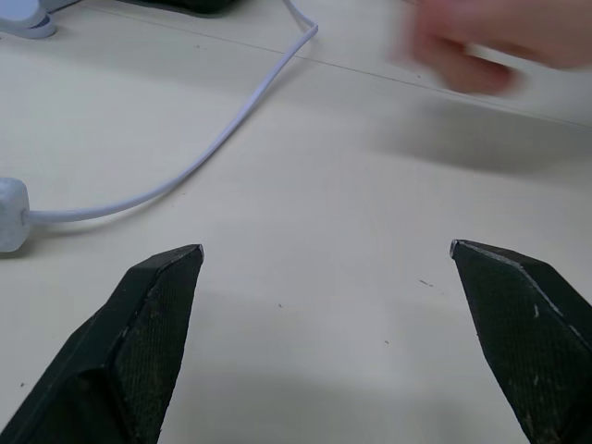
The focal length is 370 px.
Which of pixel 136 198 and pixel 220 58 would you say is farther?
pixel 220 58

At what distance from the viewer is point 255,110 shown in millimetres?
235

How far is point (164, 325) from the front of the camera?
7.5cm

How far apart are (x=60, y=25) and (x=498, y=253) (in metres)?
0.33

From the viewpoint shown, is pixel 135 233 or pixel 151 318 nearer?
pixel 151 318

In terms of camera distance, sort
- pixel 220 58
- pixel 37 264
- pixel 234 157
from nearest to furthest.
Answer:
pixel 37 264
pixel 234 157
pixel 220 58

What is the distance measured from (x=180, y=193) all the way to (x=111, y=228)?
0.04 metres

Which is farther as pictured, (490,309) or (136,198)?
(136,198)

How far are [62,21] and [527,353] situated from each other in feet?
1.16

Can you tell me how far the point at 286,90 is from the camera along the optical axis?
0.26 meters

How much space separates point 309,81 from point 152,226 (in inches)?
6.66

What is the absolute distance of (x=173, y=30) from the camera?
0.30 metres

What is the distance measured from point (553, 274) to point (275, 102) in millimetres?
206

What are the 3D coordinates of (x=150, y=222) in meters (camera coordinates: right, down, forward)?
(-0.064, 0.000, 0.165)

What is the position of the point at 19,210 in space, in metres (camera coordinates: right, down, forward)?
(-0.101, -0.004, 0.135)

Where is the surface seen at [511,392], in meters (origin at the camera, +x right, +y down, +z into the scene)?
(0.046, 0.035, 0.075)

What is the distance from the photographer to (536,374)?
0.07m

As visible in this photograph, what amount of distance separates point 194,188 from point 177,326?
112mm

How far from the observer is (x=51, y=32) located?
0.863 ft

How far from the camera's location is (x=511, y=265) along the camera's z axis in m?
0.08

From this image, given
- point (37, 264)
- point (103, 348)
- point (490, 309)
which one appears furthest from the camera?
point (37, 264)

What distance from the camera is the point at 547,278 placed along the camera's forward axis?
0.07 metres

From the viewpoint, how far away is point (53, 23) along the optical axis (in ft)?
0.87
